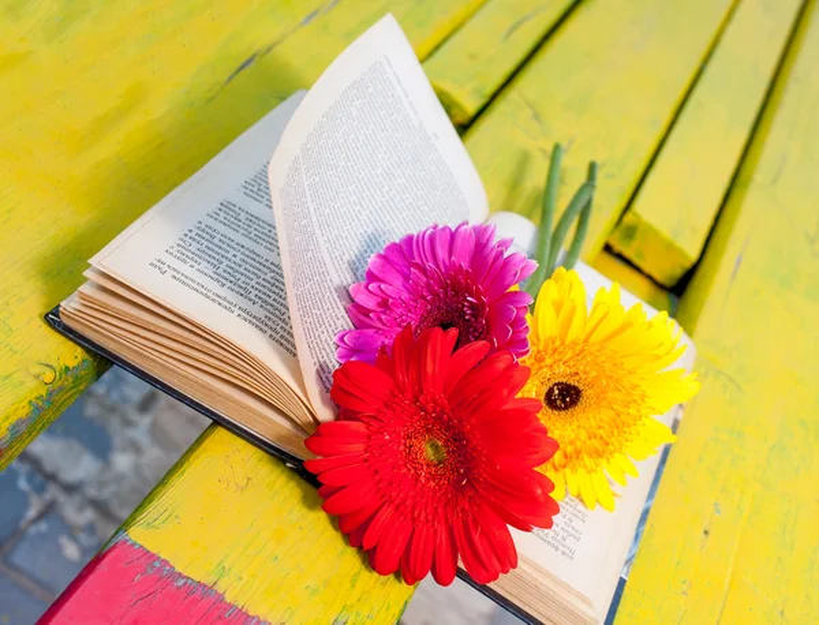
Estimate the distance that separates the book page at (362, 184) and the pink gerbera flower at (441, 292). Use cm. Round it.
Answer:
7
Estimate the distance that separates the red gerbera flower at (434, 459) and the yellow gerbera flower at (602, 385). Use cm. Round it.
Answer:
8
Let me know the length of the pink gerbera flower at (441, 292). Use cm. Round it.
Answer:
8
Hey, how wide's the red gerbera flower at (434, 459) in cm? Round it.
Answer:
10
